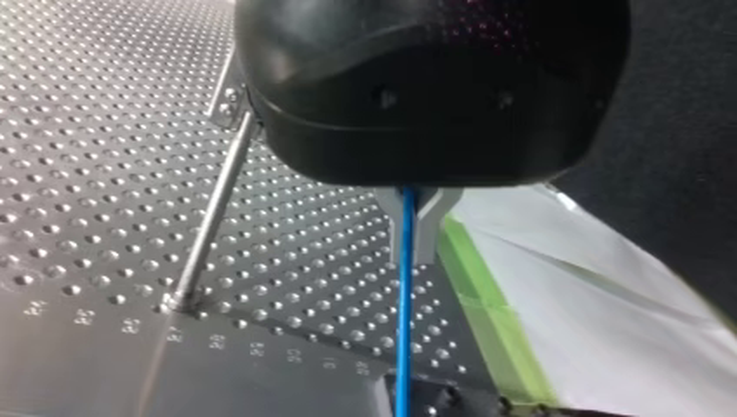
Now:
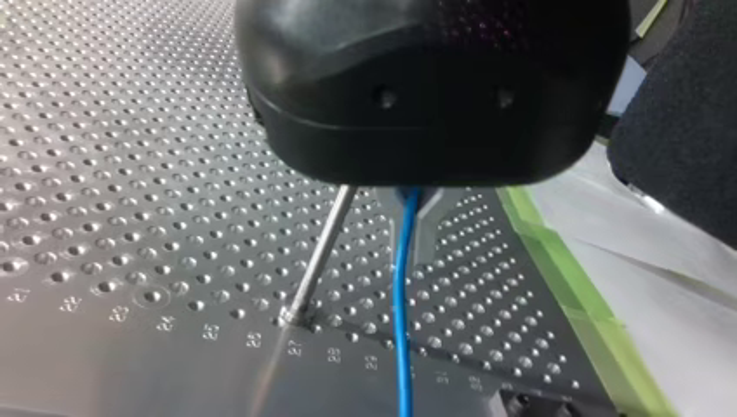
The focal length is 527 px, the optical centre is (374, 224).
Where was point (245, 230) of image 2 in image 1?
[135, 214]
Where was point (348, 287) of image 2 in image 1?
[242, 274]
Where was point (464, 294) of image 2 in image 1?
[364, 283]
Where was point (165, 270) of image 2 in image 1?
[41, 253]
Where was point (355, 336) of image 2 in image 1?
[243, 322]
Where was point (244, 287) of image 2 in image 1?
[126, 273]
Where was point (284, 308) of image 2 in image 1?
[167, 294]
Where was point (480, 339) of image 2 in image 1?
[373, 326]
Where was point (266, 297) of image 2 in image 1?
[150, 284]
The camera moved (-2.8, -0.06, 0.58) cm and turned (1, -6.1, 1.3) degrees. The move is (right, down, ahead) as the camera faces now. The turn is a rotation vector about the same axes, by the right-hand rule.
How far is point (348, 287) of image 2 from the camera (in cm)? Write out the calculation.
Same point in image 1: (242, 274)
Lens distortion: small
Corrected for the turn = (242, 274) rotated by (-1, 6.1, -1.3) degrees = (301, 284)
Shift in x = 301 - 348 = -47 px
Pixels from centre = 301 - 374 = -73 px
Depth = (focal length * move right - pixels from centre * move ahead) / shift = (527 * (-2.8) - (-73) * 0.58) / (-47) = (-1475.6 - (-42.34)) / (-47) = -1433.26 / (-47) = 30.5 cm
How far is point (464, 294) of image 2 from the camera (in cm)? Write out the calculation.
Same point in image 1: (364, 283)
Lens distortion: small
Corrected for the turn = (364, 283) rotated by (-1, 6.1, -1.3) degrees = (422, 292)
Shift in x = 422 - 464 = -42 px
Pixels from centre = 422 - 374 = 48 px
Depth = (focal length * move right - pixels from centre * move ahead) / shift = (527 * (-2.8) - 48 * 0.58) / (-42) = (-1475.6 - 27.84) / (-42) = -1503.44 / (-42) = 35.8 cm
